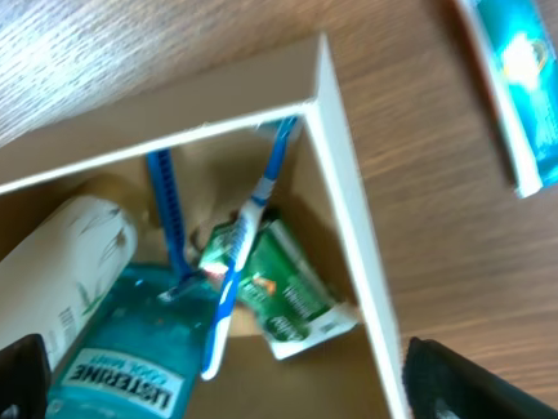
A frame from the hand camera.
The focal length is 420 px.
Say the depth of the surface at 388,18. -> 0.185 m
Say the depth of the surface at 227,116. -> 0.115 m
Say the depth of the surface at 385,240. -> 0.247 m
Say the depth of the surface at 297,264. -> 0.225 m
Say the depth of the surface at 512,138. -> 0.196 m
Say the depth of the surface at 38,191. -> 0.240 m
